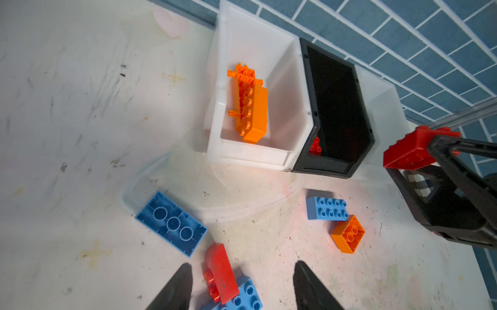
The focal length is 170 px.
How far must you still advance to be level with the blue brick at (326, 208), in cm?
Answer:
14.8 cm
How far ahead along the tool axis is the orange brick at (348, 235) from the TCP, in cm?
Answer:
13.3 cm
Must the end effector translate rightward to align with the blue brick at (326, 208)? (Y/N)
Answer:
Y
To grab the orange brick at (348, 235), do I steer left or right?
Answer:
Right
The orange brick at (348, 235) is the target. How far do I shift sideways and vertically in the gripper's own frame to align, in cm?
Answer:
Right by 16.5 cm and down by 12.4 cm
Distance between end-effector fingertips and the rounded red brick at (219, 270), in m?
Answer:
0.095 m
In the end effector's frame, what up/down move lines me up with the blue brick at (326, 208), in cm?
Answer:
Down by 8.7 cm
